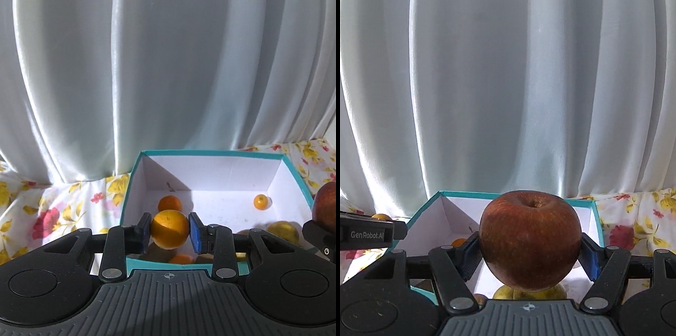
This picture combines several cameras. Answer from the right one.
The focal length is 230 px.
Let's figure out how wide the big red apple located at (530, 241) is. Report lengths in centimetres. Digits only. 5
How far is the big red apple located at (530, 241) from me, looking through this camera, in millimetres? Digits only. 103
